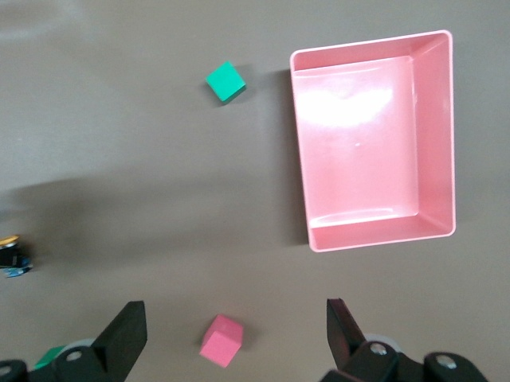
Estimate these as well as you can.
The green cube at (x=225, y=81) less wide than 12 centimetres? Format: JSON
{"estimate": true}

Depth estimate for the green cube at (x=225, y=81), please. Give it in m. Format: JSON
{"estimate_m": 0.513}

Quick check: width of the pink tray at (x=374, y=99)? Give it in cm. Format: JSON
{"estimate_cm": 24.7}

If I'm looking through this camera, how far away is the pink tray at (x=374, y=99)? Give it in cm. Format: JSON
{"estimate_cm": 55.6}

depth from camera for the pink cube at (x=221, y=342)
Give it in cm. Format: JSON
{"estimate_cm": 59.1}

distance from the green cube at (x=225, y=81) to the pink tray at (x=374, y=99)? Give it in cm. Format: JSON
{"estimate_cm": 26.9}

